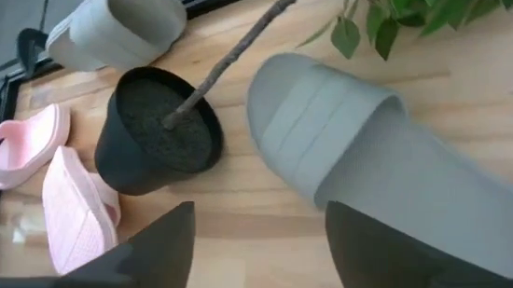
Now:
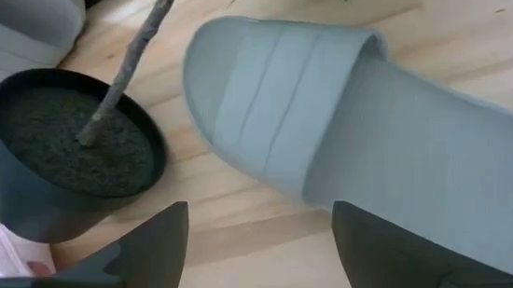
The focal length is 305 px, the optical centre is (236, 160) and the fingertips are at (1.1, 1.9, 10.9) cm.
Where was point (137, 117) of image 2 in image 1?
[206, 115]
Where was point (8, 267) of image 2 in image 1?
[92, 203]
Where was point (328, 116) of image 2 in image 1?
[346, 147]
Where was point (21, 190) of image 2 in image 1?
[120, 151]
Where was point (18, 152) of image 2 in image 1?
[126, 124]
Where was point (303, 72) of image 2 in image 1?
[334, 113]
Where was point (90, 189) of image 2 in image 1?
[163, 161]
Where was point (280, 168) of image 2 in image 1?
[303, 178]
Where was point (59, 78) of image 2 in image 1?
[161, 76]
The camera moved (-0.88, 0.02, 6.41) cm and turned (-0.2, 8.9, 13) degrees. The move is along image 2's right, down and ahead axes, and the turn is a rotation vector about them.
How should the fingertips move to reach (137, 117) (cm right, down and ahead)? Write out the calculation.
Same point in image 1: (206, 115)
Lens distortion: small, but the point shifts too little to triangulate reliably
Depth by eye ~ 27.1 cm
Right of the camera = (x - centre x) * depth / focal length = (137 - 236) * 27.1 / 305 = -8.8 cm
Down from the camera = (y - centre y) * depth / focal length = (117 - 160) * 27.1 / 305 = -3.8 cm
Offset = (right, down, depth) - fingertips = (-8.8, -3.8, 27.1) - (1.1, 1.9, 10.9) = (-9.9, -5.7, 16.2) cm
If I closed now, would that point be between the fingertips? no
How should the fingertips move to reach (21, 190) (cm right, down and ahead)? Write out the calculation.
Same point in image 1: (120, 151)
Lens distortion: small
Corrected for the turn = (120, 151) rotated by (0.2, -8.9, -13) degrees = (63, 183)
Disparity in x = 63 - 21 = 42 px
Pixels from centre = 63 - 236 = -173 px
Depth = (focal length * move right - pixels from centre * move ahead) / disparity = (305 * (-0.88) - (-173) * 6.41) / 42 = (-268.4 - (-1108.93)) / 42 = 840.53 / 42 = 20.0 cm
Right of the camera = (x - centre x) * depth / focal length = (21 - 236) * 20.0 / 305 = -14.1 cm
Down from the camera = (y - centre y) * depth / focal length = (190 - 160) * 20.0 / 305 = 2.0 cm
Offset = (right, down, depth) - fingertips = (-14.1, 2.0, 20.0) - (1.1, 1.9, 10.9) = (-15.2, 0.1, 9.1) cm
If I closed now, would that point be between the fingertips? no
